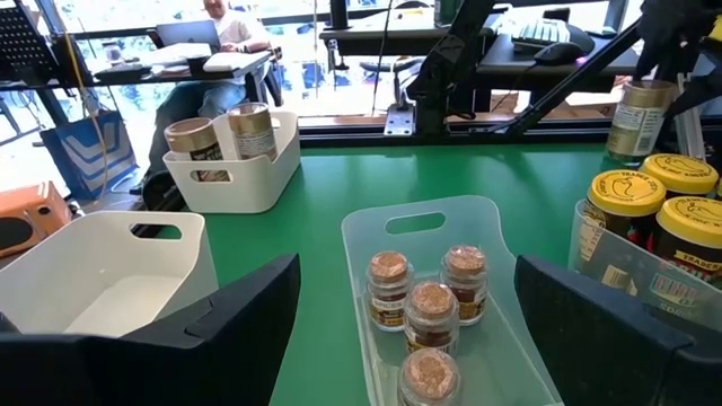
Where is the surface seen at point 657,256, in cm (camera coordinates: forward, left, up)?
(25.5, -20.6, -3.5)

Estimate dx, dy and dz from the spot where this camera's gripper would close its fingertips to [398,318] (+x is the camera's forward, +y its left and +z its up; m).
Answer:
(0.188, -0.018, -0.072)

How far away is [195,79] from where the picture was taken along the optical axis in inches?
73.98

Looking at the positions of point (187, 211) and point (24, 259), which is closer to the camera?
point (24, 259)

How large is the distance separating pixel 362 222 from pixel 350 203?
0.190 metres

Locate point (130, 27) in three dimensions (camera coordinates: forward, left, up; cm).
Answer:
(294.2, 190.9, 146.2)

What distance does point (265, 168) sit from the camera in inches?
18.32

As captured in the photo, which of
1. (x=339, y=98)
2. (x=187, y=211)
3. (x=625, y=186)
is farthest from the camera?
(x=339, y=98)

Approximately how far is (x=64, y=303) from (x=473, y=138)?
59.6cm

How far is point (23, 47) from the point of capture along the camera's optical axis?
180.9 centimetres

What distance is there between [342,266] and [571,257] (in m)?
0.226

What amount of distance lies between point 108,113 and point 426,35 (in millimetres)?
2512

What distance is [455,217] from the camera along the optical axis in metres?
0.326

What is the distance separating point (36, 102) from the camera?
2.441m

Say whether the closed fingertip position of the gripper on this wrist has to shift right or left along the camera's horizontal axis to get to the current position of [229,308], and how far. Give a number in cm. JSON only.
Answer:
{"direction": "left", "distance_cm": 3.6}

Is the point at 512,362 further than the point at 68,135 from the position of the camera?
No

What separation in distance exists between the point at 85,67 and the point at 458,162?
7.175ft

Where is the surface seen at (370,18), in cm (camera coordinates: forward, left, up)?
(112.4, -1.9, 58.3)

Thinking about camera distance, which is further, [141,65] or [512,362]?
[141,65]

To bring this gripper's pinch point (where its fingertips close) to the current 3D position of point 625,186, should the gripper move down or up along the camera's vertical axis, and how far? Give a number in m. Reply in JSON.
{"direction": "up", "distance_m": 0.035}

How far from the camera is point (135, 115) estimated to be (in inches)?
120.16

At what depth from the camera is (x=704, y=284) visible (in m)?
0.233

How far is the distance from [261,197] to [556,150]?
474 mm

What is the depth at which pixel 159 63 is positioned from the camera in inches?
74.74

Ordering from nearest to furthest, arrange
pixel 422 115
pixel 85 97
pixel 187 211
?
pixel 187 211 < pixel 422 115 < pixel 85 97

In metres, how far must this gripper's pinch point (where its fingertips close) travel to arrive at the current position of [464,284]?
0.197

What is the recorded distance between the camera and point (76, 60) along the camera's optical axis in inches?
73.04
